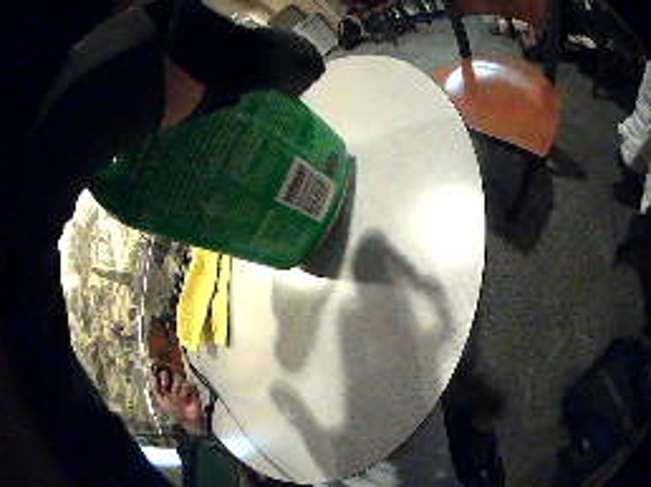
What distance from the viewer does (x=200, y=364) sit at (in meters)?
0.287

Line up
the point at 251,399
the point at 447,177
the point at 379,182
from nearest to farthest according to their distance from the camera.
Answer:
1. the point at 447,177
2. the point at 379,182
3. the point at 251,399

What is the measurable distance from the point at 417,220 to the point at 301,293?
3.87 inches

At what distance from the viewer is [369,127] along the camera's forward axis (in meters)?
0.123

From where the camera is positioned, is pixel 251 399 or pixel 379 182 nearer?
pixel 379 182

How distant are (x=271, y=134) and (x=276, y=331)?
0.149m

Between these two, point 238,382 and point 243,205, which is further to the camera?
point 238,382

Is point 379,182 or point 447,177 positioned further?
point 379,182

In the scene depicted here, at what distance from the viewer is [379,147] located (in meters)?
0.114

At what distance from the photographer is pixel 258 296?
0.186 m

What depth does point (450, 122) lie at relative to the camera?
8.1 cm

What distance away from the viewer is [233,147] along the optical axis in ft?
0.239

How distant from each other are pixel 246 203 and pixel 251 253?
0.034 meters

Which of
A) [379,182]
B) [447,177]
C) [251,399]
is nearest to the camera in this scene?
[447,177]

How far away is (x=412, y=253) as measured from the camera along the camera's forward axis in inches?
3.53

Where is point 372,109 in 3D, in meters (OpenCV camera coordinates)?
(0.032, -0.103, 0.124)

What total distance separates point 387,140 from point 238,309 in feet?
0.750

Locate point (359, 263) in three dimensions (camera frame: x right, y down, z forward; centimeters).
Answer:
(2.0, 1.2, 11.2)

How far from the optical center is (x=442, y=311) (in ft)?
0.237

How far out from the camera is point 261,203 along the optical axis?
3.61 inches

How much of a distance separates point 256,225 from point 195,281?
298 mm

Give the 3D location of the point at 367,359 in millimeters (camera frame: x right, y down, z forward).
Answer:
(22, 66, 95)

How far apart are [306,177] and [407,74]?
0.386 ft
